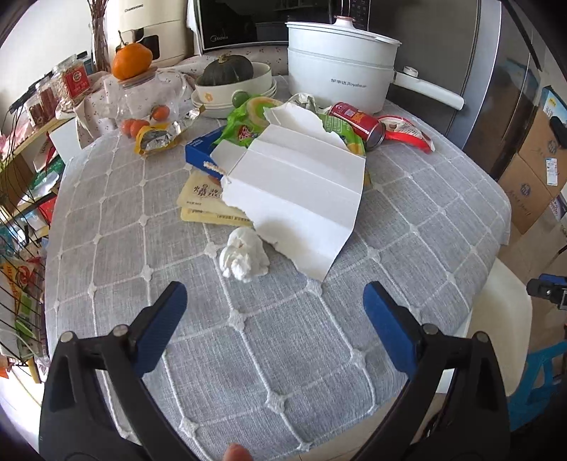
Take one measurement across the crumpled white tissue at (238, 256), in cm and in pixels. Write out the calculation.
Real size ≈ 3.9 cm
Opposite edges: (218, 264), (263, 247)
Apparent size = √((263 − 218)² + (264 − 247)²) = 48 px
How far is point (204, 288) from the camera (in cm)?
17.7
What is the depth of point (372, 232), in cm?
21.5
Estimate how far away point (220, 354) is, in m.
0.14
